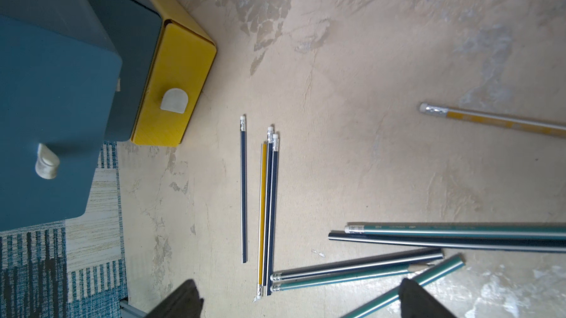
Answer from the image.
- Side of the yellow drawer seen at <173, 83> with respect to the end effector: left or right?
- Going by the photo, left.
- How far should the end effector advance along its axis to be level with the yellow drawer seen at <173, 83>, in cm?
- The yellow drawer seen at <173, 83> is 26.9 cm ahead.
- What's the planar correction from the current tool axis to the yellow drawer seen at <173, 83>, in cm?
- The sideways and vertical offset from the gripper's axis to the yellow drawer seen at <173, 83> is 18.6 cm to the left and 5.8 cm up.
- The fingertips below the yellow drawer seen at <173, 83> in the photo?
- Yes.
